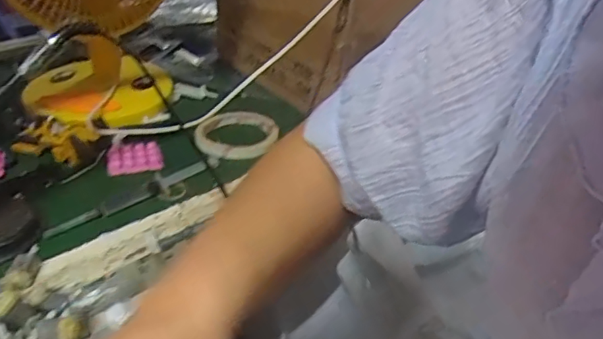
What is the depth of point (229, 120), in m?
0.61
